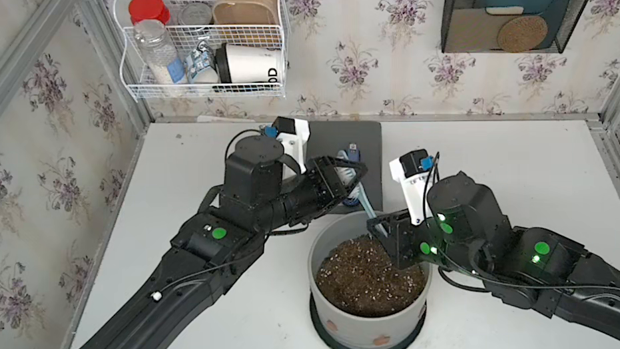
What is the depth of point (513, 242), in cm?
55.6
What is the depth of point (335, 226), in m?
0.831
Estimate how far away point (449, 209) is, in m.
0.513
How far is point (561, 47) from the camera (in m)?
1.031
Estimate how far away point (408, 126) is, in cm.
122.8
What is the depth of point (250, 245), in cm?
54.2
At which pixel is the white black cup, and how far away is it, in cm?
(236, 63), 95.0 cm
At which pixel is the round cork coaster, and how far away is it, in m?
(517, 33), 0.987 m
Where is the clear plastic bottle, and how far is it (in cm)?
(156, 53), 92.5 cm
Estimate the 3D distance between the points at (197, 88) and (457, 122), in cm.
62.8
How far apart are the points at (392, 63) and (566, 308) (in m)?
0.791
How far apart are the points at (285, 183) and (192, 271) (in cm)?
17.4
